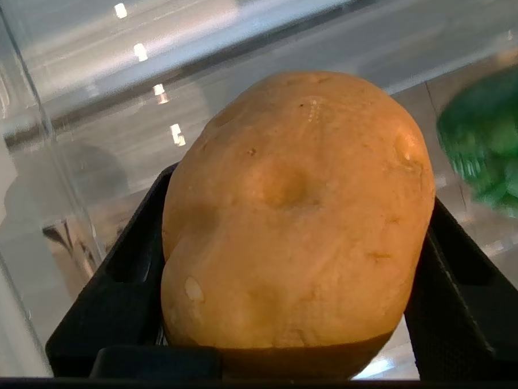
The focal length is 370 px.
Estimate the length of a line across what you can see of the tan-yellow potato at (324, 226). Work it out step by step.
Physical size ≈ 6.0 cm
Edges: (163, 212), (425, 235)
Size in pixels = √((425 - 163)² + (235 - 212)²) = 263 px
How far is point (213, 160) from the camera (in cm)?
8.0
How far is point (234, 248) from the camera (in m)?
0.072
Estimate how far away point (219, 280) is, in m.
0.071
